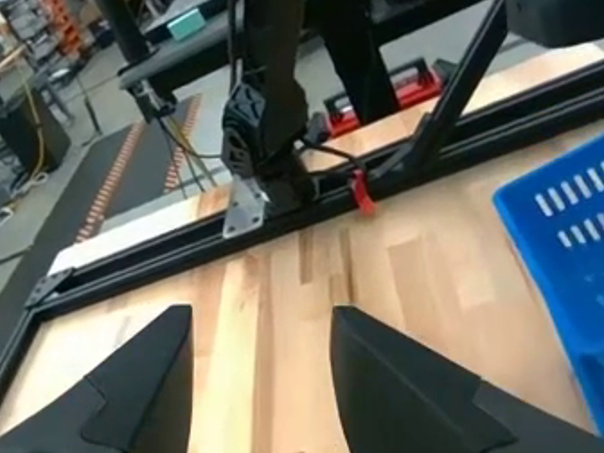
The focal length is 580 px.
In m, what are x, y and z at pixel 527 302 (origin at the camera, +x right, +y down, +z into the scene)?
(0.160, 0.056, 0.450)

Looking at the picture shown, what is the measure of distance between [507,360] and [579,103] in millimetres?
301

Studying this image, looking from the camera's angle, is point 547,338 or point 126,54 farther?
point 126,54

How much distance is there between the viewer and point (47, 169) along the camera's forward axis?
14.949ft

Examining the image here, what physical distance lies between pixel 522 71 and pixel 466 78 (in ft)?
0.635

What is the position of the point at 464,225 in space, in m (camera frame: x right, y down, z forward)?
(0.141, -0.001, 0.545)

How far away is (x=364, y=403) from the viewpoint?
0.295 ft

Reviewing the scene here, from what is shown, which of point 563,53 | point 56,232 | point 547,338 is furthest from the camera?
point 56,232

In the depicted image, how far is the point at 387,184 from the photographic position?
0.625 metres

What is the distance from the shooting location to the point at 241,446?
1.443 ft

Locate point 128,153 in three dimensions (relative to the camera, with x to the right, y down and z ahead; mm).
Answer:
(-1227, -513, 3983)

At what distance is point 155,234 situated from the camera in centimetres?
78.4

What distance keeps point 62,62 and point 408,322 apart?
17.353 feet

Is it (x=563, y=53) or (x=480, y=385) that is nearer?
(x=480, y=385)

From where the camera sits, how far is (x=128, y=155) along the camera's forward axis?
394.7 centimetres

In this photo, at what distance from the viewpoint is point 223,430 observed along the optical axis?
460mm

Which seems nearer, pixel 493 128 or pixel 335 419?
pixel 335 419

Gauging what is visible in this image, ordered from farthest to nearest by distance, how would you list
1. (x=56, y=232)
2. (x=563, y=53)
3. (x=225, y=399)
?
(x=56, y=232) > (x=563, y=53) > (x=225, y=399)

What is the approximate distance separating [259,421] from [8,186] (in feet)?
15.516

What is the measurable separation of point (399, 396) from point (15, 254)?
12.427 ft

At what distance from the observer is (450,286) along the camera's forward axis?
0.493 m

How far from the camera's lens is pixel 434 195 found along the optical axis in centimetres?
60.2

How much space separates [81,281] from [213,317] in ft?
0.879
